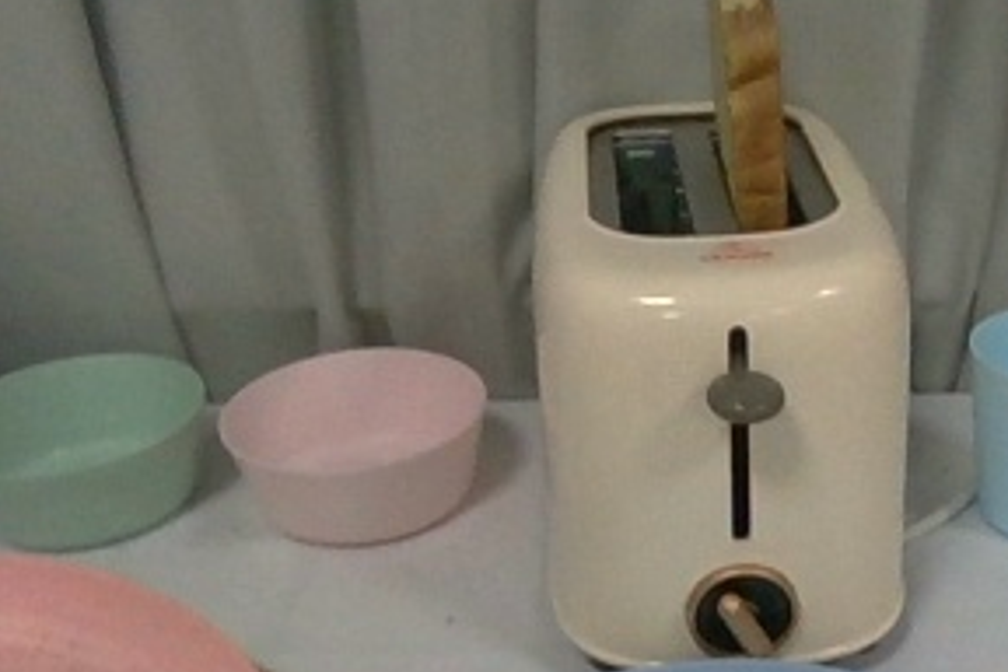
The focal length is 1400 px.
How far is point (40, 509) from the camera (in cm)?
59.4
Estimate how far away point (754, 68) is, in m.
0.491
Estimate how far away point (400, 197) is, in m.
0.637
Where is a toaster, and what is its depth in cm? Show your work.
Location: (719, 362)
Endpoints: (539, 387), (906, 379)
Apparent size = √((906 − 539)² + (387 − 379)²) = 367 px
Physical size ≈ 12.5 cm
Distance = focal length × physical size ÷ apparent size = 1400 × 12.5 ÷ 367 = 47.7 cm
